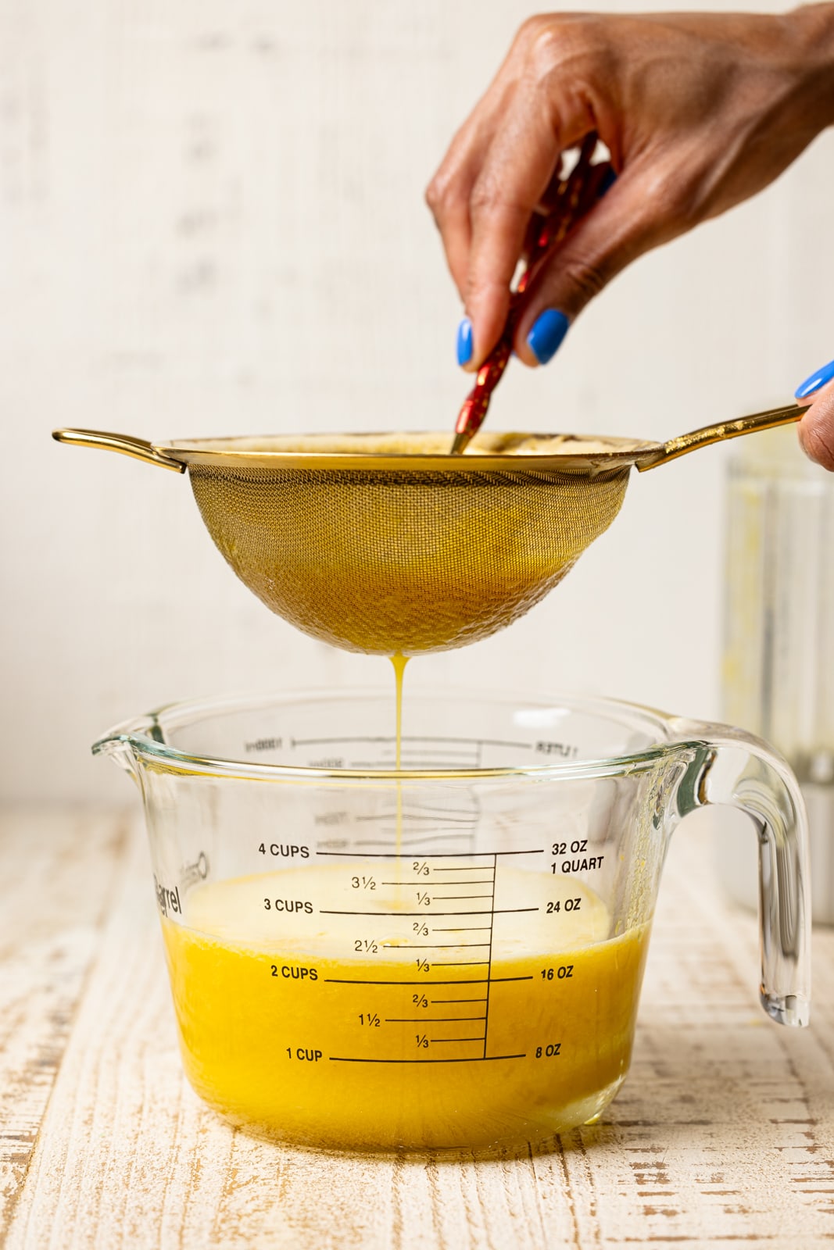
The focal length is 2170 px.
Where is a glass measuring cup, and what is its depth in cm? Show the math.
Location: (434, 901)
Edge pixels: (164, 926), (804, 866)
Apparent size = sqrt((804 - 164)**2 + (926 - 866)**2) = 643 px
Actual size ~ 17.1 cm
Depth = focal length * actual size / apparent size = 2170 * 17.1 / 643 = 57.7 cm
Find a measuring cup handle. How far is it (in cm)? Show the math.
Location: (779, 851)
Edge pixels: (727, 726), (807, 1022)
Apparent size = sqrt((807 - 727)**2 + (1022 - 726)**2) = 307 px
Actual size ~ 8.4 cm
Depth = focal length * actual size / apparent size = 2170 * 8.4 / 307 = 59.4 cm
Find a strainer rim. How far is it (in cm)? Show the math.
Location: (408, 460)
Edge pixels: (152, 445), (656, 449)
Apparent size = sqrt((656 - 152)**2 + (449 - 445)**2) = 504 px
Actual size ~ 13.3 cm
Depth = focal length * actual size / apparent size = 2170 * 13.3 / 504 = 57.3 cm
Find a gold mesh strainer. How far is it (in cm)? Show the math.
Location: (409, 520)
Edge pixels: (59, 441), (799, 410)
Apparent size = sqrt((799 - 59)**2 + (441 - 410)**2) = 741 px
Actual size ~ 20.3 cm
Depth = focal length * actual size / apparent size = 2170 * 20.3 / 741 = 59.4 cm
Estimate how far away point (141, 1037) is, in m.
0.677
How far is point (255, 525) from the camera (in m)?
0.600
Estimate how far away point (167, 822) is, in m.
0.599
